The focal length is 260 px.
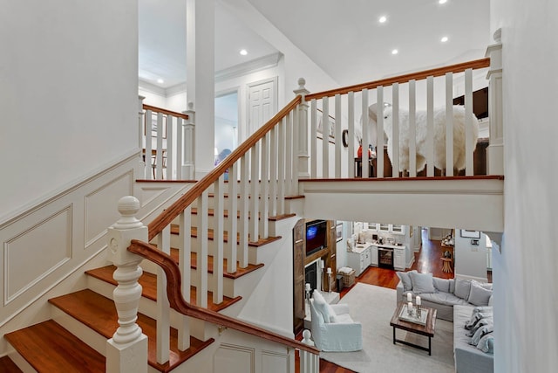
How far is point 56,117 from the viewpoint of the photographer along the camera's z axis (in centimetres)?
201

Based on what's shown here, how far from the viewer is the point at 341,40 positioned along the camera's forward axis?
4824 mm

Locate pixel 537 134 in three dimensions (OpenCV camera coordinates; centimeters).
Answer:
(83, -17, 85)

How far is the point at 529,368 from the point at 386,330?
4.79 metres

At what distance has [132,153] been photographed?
2.49 metres

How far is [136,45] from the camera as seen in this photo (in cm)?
254

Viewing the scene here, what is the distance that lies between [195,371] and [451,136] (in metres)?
2.19

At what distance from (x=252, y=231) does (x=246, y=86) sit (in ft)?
12.9

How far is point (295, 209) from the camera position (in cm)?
233

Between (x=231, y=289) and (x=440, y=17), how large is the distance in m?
5.05

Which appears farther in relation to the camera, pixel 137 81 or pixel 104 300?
pixel 137 81

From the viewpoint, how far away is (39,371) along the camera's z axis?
1344 mm

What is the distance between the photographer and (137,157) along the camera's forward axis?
253 centimetres

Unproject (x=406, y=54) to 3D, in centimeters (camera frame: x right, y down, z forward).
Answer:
(262, -270, 540)

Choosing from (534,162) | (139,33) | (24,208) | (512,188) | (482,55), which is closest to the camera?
(534,162)

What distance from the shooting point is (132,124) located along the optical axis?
251 centimetres

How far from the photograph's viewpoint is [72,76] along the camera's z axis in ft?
6.90

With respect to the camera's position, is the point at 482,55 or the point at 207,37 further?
the point at 482,55

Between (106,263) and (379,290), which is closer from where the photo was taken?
(106,263)

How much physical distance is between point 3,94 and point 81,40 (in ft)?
2.45

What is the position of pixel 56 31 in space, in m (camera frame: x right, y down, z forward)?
(-1.70, -1.18, 2.01)

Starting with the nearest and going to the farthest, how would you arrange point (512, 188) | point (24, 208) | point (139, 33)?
point (512, 188)
point (24, 208)
point (139, 33)

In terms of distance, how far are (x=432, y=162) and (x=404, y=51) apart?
440 cm
